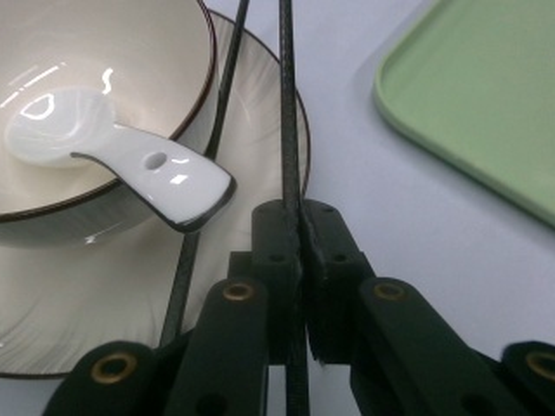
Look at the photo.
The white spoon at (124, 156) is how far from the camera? Close to 94 millimeters.
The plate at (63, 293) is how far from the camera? Close to 147 millimeters.
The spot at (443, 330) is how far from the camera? Close to 61 millimeters.
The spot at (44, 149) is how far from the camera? Close to 143 millimeters.
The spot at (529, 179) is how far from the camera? Close to 192 millimeters.
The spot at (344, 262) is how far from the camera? Close to 76 millimeters.
